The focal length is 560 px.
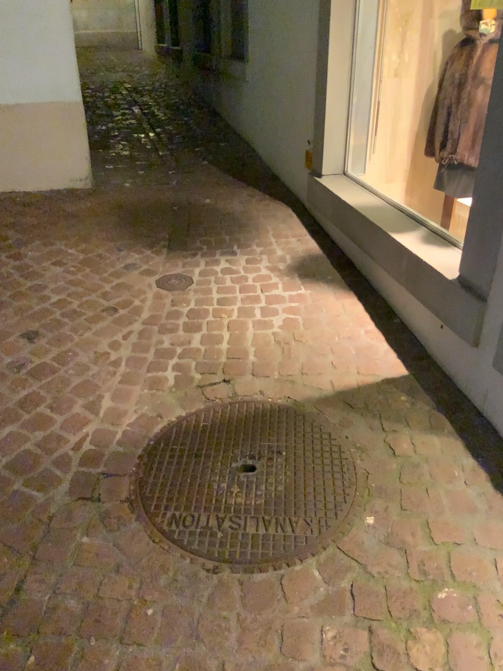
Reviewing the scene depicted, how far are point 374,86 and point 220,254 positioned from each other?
133 centimetres

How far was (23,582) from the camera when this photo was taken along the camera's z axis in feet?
4.74

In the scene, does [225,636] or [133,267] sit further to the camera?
[133,267]

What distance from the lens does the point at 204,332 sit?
245 centimetres

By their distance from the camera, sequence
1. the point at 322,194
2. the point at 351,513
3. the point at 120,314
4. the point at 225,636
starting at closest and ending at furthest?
the point at 225,636
the point at 351,513
the point at 120,314
the point at 322,194

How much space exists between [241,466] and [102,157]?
3.59 m

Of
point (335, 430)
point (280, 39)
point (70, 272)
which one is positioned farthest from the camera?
point (280, 39)

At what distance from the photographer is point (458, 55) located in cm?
300

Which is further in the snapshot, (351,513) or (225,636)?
(351,513)

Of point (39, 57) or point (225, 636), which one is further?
point (39, 57)

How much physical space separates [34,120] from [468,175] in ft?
8.91

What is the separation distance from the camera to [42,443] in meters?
1.86

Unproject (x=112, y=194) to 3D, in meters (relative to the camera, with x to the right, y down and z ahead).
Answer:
(-0.96, -0.94, 3.88)

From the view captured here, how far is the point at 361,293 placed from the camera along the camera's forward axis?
2725 mm

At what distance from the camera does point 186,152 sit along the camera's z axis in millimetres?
4871

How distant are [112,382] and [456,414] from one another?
127 cm

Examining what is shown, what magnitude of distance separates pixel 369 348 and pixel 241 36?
3704 millimetres

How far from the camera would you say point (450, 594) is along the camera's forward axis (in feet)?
4.58

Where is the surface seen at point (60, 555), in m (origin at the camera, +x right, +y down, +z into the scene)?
(-0.52, 0.62, 1.51)

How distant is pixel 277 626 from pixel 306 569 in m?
0.17

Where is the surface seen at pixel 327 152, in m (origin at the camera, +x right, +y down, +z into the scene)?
(0.45, -1.03, 3.26)

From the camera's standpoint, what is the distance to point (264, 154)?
449cm

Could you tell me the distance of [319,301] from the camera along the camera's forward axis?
267 cm
